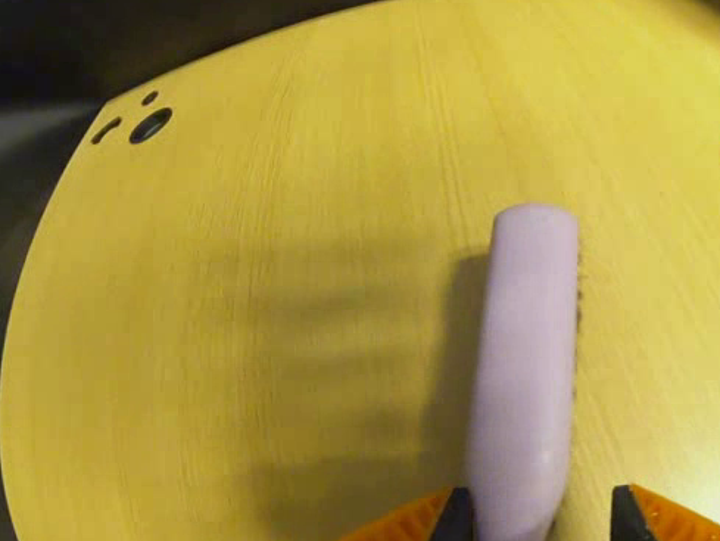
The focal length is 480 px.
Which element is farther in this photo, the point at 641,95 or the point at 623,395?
the point at 641,95

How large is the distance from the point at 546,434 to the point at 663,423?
0.068 meters

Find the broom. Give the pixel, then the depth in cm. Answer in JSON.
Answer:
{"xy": [526, 363], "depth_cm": 13.1}

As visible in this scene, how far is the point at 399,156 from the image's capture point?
0.882ft

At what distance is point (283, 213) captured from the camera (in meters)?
0.276

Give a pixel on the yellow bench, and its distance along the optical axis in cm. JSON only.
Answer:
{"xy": [264, 304], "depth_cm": 24.5}

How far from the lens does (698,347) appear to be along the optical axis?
6.08 inches

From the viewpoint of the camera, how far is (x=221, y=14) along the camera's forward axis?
40.3cm

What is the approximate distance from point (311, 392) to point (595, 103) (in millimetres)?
244

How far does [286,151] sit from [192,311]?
0.131m

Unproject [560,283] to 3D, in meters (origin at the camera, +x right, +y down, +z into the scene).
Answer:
(0.064, 0.005, 0.142)

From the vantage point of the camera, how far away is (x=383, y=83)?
1.043 ft

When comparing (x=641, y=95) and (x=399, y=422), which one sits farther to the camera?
(x=641, y=95)

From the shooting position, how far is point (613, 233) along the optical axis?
0.644 ft

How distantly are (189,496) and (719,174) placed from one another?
0.338m

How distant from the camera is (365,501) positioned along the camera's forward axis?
174 mm

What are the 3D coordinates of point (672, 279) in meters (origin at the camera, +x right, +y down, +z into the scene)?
(0.136, 0.004, 0.174)

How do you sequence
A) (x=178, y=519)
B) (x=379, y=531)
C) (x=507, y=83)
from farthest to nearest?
(x=507, y=83), (x=178, y=519), (x=379, y=531)

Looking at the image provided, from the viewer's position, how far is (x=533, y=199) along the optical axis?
22.0cm
